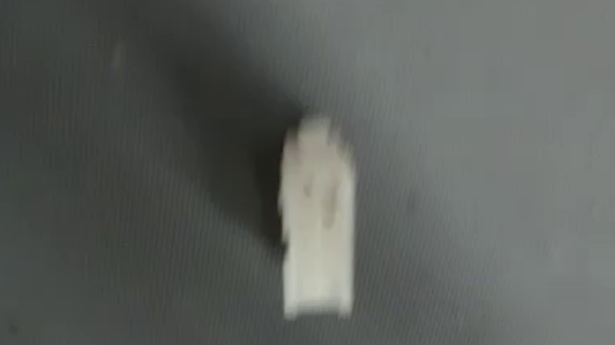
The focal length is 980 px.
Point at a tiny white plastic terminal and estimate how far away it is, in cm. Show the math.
Position in the image: (317, 217)
Endpoints: (281, 217), (354, 217)
Size in pixels = 354 - 281 = 73 px
Real size ≈ 1.3 cm
Distance from the camera = focal length × real size / size in pixels = 980 × 1.3 / 73 = 17.5 cm
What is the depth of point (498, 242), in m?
0.20
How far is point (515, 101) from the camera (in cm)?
18.4
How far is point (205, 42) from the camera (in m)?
0.18
